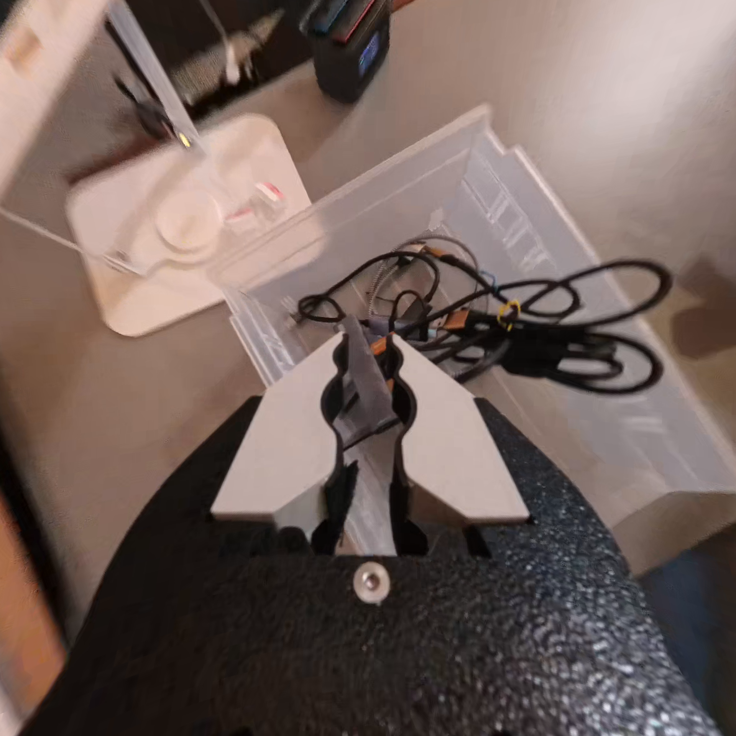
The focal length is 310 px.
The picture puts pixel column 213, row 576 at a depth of 5.1 centimetres.
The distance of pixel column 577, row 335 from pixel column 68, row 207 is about 46.5 centimetres.
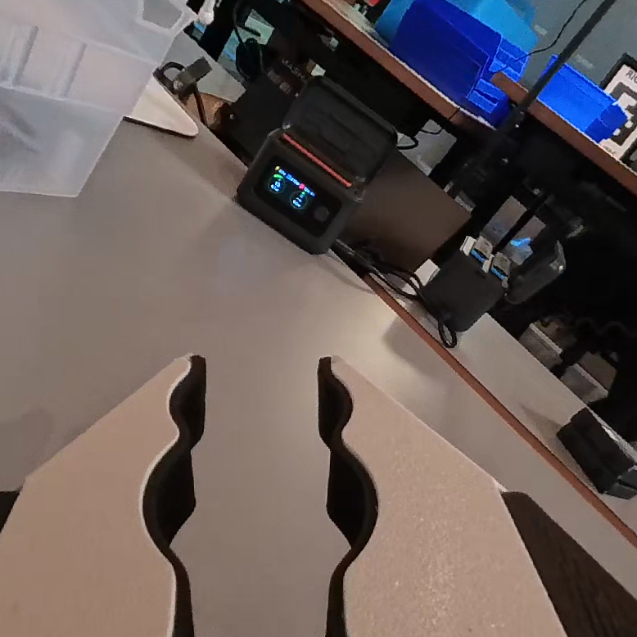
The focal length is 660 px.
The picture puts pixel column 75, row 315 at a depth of 26.2 centimetres.
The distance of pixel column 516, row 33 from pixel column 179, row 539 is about 230.9 centimetres.
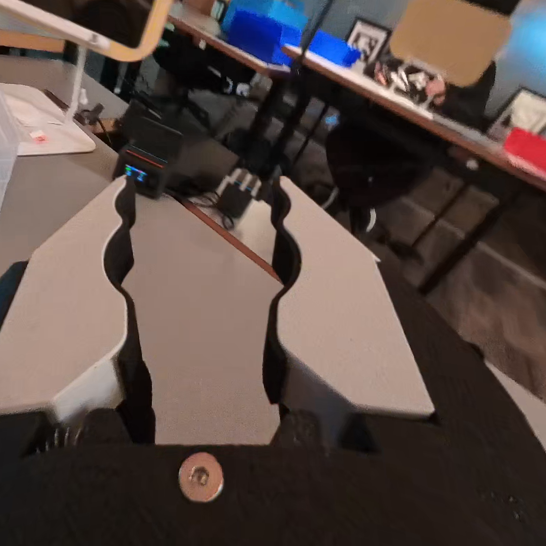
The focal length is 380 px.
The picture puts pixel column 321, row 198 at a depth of 265.4 centimetres.
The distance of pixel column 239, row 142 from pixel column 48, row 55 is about 165.3 centimetres.
